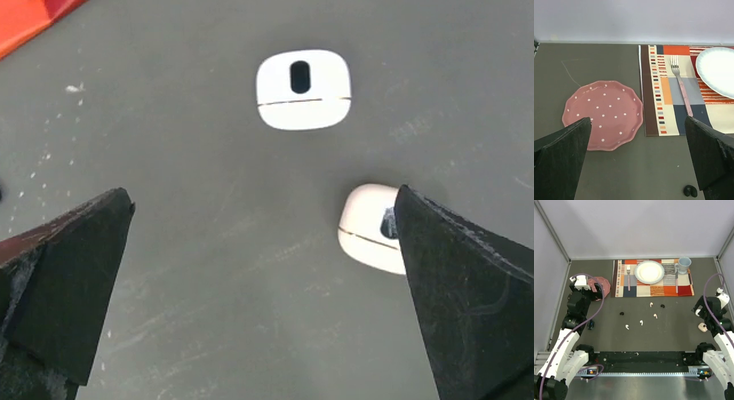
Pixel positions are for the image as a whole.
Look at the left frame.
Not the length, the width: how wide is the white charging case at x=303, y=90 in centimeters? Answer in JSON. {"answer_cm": 5.1}
